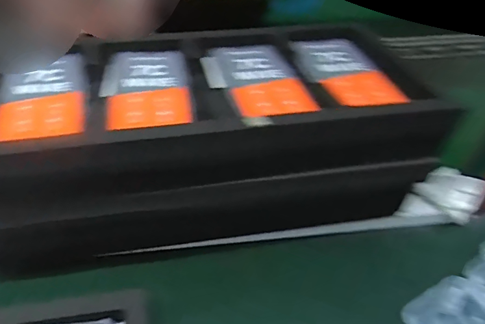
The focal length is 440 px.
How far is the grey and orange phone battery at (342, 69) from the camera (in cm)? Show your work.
Endpoints: (291, 43), (409, 101)
Physical span ≈ 15.0 cm
Span in pixels = √((409 - 291)² + (101 - 43)²) = 131 px
Depth = focal length × physical span / span in pixels = 440 × 15.0 / 131 = 50.4 cm
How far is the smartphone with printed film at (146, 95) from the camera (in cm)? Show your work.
Endpoints: (99, 92), (191, 93)
Physical span ≈ 9.6 cm
Span in pixels = √((191 - 99)² + (93 - 92)²) = 92 px
Depth = focal length × physical span / span in pixels = 440 × 9.6 / 92 = 45.9 cm
